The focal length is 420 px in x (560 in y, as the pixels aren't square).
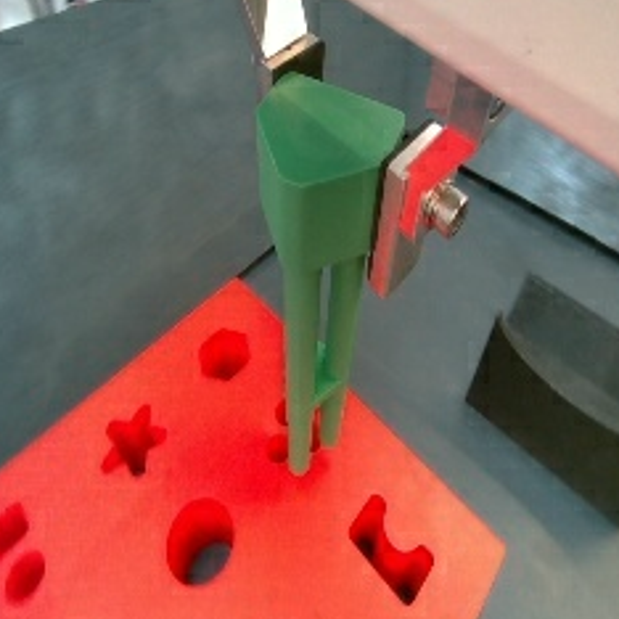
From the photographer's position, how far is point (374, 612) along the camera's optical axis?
0.207 metres

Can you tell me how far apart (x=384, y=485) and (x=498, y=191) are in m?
0.353

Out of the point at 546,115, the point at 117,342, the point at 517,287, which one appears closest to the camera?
the point at 546,115

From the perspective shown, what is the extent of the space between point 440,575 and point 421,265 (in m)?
0.246

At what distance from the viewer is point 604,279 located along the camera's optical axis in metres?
0.409

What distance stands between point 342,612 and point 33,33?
1.190ft

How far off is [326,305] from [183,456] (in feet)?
0.582

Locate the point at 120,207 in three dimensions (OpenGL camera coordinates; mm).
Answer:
(-153, 62, -335)

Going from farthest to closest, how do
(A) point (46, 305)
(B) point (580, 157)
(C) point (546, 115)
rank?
(B) point (580, 157) > (A) point (46, 305) > (C) point (546, 115)

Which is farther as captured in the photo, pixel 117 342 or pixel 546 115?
pixel 117 342

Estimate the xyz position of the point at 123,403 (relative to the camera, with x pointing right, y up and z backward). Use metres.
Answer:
(-0.120, -0.045, -0.267)

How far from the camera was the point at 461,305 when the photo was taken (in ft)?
1.273

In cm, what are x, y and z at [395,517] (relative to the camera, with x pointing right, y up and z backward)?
(4.8, -8.7, -23.2)

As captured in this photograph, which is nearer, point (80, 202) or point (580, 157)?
point (80, 202)

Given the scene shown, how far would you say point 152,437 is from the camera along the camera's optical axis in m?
0.276

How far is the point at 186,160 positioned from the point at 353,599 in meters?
0.294

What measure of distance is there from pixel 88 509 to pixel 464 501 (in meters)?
0.240

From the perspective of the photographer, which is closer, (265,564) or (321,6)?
(265,564)

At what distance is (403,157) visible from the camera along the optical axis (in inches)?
4.48

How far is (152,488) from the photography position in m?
0.238

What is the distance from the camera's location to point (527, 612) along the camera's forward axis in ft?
0.831

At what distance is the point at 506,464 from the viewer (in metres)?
0.305

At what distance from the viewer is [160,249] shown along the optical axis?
13.86 inches
